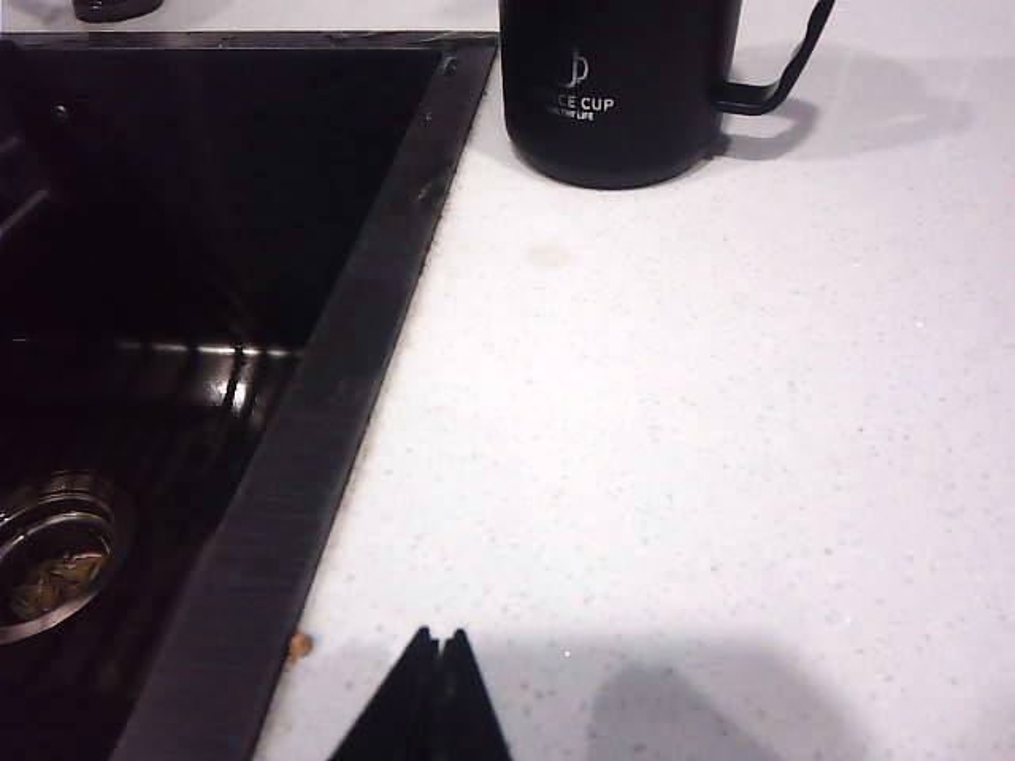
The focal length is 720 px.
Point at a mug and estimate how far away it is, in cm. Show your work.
Position in the image: (619, 87)
Opposite edges: (505, 94), (787, 94)
Apparent size = 787 - 505 = 282 px
Actual size ≈ 10.0 cm
Depth = focal length · actual size / apparent size = 720 · 10.0 / 282 = 25.5 cm
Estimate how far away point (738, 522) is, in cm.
16.3
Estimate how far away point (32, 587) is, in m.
0.422
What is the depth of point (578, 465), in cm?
17.7
